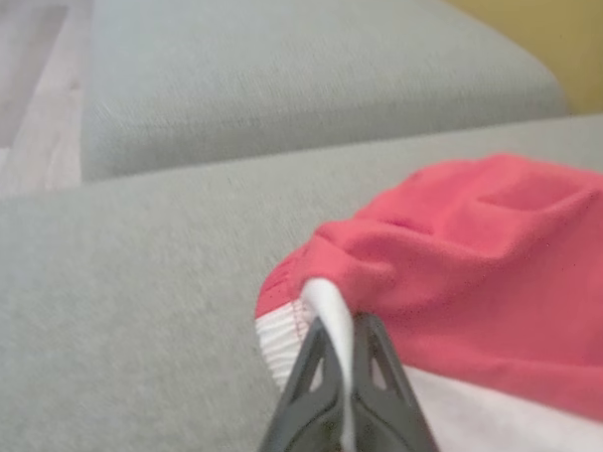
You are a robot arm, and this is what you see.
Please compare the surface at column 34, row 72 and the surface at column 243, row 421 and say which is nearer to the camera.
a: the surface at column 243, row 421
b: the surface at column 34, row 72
a
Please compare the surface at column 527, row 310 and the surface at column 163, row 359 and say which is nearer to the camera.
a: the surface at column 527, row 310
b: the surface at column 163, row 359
a
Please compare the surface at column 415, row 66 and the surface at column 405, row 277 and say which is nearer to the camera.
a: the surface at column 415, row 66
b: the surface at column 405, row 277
b
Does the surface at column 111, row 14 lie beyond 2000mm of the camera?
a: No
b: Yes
a
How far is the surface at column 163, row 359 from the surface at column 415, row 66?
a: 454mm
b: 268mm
a
